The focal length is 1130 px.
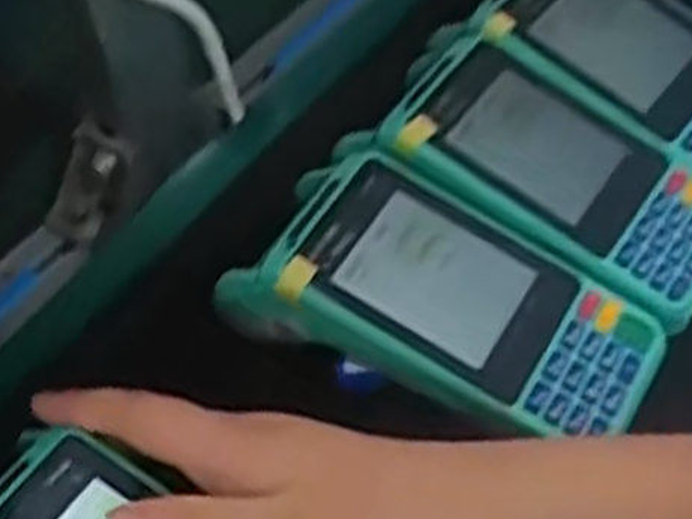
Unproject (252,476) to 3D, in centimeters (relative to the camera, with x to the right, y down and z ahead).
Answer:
(-2.9, 6.8, 35.3)

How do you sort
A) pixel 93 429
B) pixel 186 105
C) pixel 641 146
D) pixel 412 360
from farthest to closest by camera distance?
pixel 186 105 → pixel 641 146 → pixel 412 360 → pixel 93 429

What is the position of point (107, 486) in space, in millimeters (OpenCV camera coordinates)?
(-79, 75, 378)

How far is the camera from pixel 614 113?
506mm

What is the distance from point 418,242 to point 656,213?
10.4 cm

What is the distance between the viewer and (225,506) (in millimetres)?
333

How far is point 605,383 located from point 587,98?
0.485 feet

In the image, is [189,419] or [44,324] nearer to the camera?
[189,419]

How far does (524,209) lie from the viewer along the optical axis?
46.4 centimetres

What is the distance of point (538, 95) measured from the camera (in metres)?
0.504

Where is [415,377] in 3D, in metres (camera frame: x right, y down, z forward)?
(0.026, 0.045, 0.425)

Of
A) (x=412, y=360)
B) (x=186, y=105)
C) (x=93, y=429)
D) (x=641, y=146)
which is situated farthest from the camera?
(x=186, y=105)

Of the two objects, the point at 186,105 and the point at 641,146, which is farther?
the point at 186,105

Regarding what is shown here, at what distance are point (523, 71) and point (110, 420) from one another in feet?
0.813

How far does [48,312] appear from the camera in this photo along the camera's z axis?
1.732 ft

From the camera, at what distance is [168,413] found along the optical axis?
368 mm

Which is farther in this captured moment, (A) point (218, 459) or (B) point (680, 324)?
(B) point (680, 324)

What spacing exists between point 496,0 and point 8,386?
0.281m

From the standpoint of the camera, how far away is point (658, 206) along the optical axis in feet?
1.545

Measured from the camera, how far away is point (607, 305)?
0.442m

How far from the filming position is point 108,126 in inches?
21.11

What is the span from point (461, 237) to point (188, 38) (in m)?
0.166

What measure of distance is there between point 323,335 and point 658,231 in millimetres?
148
